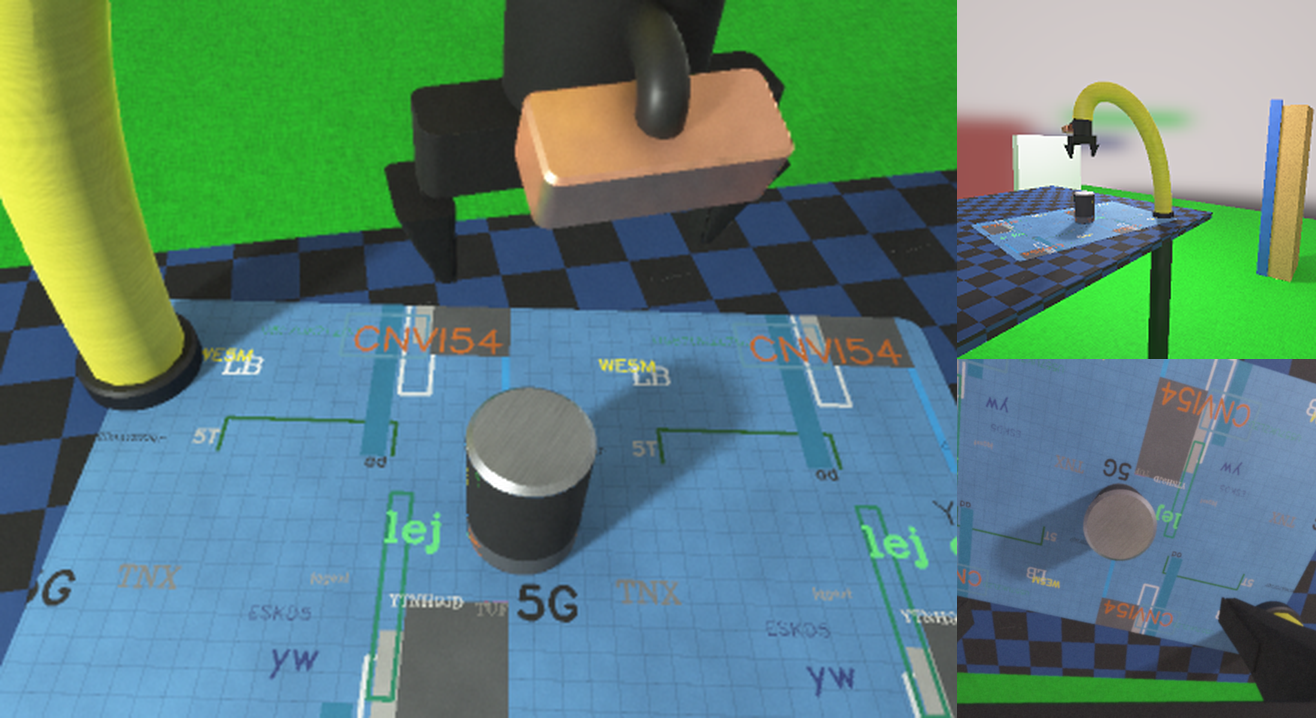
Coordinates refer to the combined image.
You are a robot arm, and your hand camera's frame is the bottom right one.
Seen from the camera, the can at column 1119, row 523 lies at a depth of 220 mm.
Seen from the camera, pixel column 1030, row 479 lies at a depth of 303 mm.
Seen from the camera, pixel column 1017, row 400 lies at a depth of 274 mm.
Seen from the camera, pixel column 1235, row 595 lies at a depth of 386 mm.
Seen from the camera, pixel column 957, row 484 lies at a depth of 295 mm.
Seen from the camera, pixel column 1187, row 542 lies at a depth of 351 mm.
